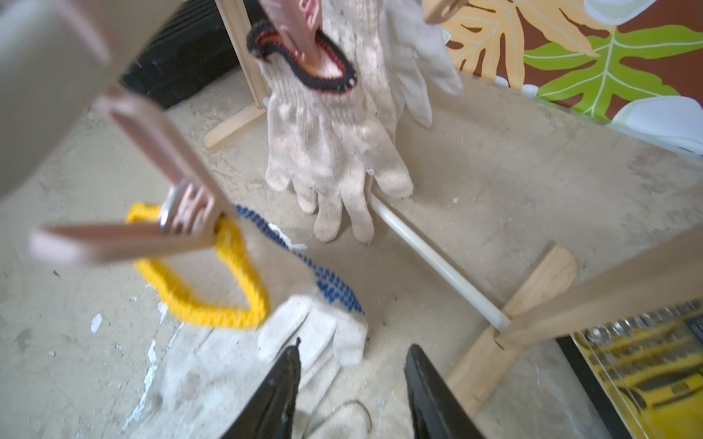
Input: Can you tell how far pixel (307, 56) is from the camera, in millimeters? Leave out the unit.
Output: 119
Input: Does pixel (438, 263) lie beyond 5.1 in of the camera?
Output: yes
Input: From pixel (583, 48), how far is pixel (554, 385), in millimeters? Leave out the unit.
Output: 405
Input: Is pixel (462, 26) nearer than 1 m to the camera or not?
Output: yes
